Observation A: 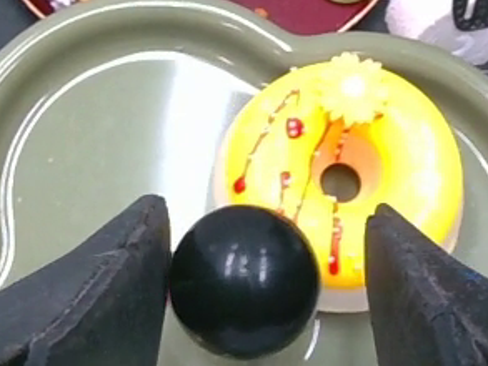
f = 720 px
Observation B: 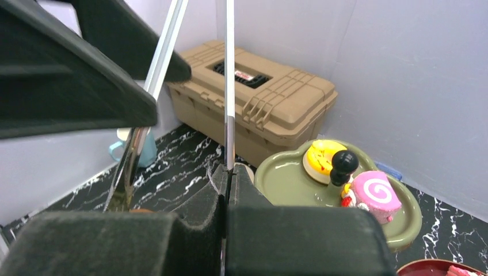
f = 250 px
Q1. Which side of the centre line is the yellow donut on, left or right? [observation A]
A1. right

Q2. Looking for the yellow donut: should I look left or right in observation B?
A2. right

